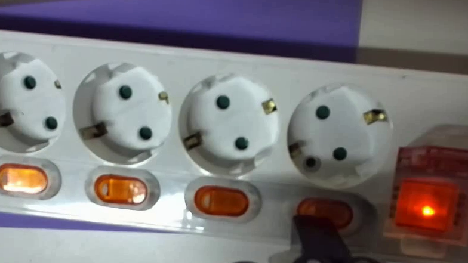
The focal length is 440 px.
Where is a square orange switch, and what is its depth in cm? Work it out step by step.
Pixel: (428, 197)
Opposite edges: (398, 200), (457, 208)
Apparent size = √((457 - 398)² + (208 - 200)²) = 60 px
Physical size ≈ 2.3 cm
Distance = focal length · physical size / apparent size = 440 · 2.3 / 60 = 16.9 cm
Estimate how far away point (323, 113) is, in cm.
18.2
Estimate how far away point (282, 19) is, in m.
0.196
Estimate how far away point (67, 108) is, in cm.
17.2
